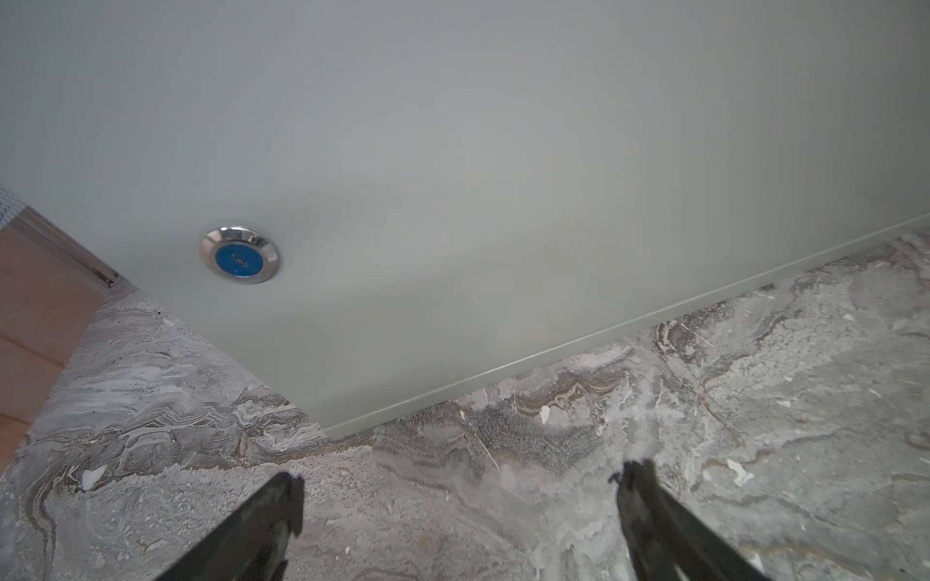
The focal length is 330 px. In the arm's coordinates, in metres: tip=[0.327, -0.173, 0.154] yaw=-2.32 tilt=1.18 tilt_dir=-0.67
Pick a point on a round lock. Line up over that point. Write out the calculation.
Round lock: at (237, 252)
Where the gripper would land: (494, 546)
Error right in the picture: about -0.078 m
Error up in the picture: about 0.072 m
Picture right, in the arm's axes = (cos(yaw), sin(yaw)) = (cos(-2.32), sin(-2.32)) = (-0.681, -0.732)
Picture up, in the arm's axes = (-sin(yaw), cos(yaw)) = (0.732, -0.681)
Move = error right * picture right + error up * picture up = -0.078 * (-0.681, -0.732) + 0.072 * (0.732, -0.681) = (0.106, 0.008) m
Goal = tip + move = (0.327, -0.173) + (0.106, 0.008) = (0.433, -0.165) m
Distance to move = sqrt(0.106^2 + 0.008^2) = 0.106 m
Lined up before the move (within 0.02 m)? 0.106 >= 0.02, so no
